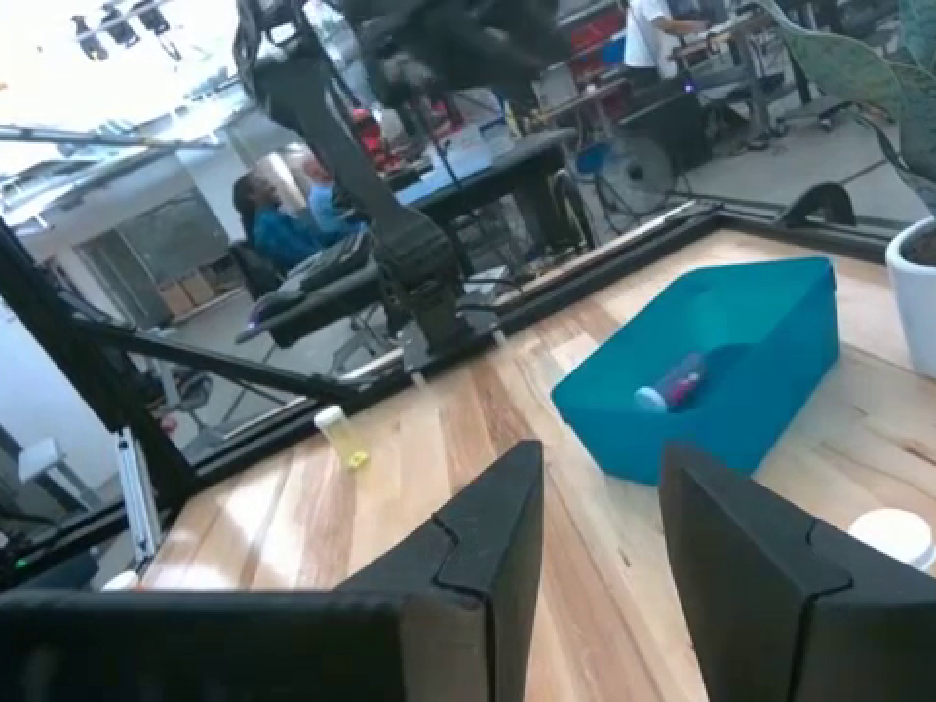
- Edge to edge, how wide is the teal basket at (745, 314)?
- Approximately 7.5 inches.
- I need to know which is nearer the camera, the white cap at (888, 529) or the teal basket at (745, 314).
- the white cap
